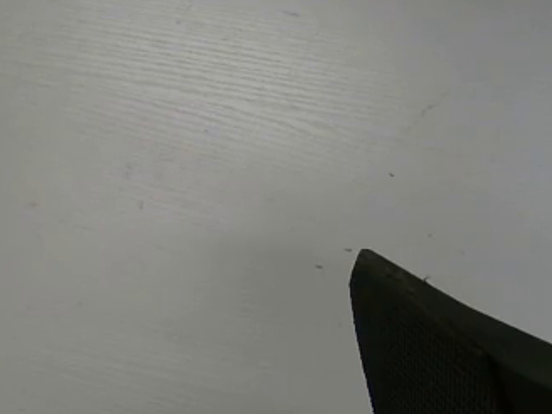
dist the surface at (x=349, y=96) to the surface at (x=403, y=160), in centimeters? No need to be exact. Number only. 6
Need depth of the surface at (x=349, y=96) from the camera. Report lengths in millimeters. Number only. 453
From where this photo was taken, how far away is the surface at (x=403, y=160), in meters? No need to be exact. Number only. 0.45
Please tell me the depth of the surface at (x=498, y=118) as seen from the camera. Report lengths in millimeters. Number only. 455
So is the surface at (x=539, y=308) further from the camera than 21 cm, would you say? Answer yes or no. Yes.
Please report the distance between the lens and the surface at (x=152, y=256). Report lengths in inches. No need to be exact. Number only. 18
